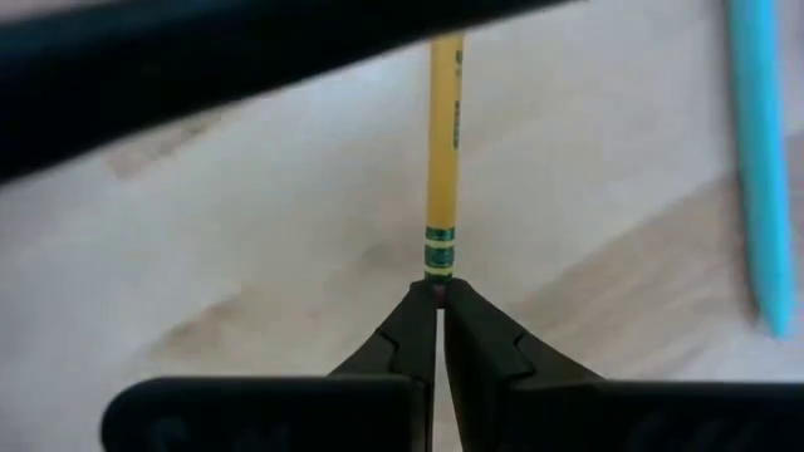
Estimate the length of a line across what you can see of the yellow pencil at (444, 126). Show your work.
Actual size ≈ 6.1 cm
Opposite edges: (439, 281), (447, 36)
Size in pixels = √((447 - 439)² + (281 - 36)²) = 245 px
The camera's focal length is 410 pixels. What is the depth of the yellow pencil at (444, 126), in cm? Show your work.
Distance from the camera = focal length × actual size / size in pixels = 410 × 6.1 / 245 = 10.2 cm
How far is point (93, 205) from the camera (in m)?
0.12
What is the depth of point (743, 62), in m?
0.11
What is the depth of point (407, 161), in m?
0.12
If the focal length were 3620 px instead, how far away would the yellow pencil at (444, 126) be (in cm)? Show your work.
Distance from the camera = focal length × actual size / size in pixels = 3620 × 6.1 / 245 = 90.1 cm
